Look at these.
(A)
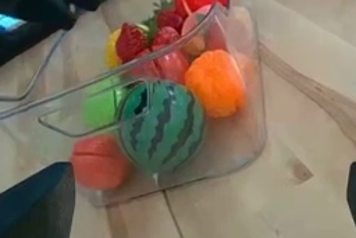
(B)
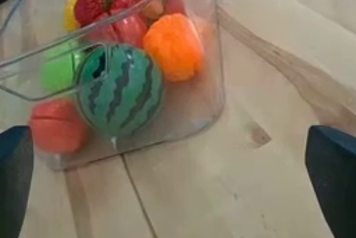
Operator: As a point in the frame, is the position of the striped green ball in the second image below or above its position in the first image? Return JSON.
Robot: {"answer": "above"}
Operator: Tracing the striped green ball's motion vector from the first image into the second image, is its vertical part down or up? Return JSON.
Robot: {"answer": "up"}
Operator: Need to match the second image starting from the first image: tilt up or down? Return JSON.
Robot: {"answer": "down"}
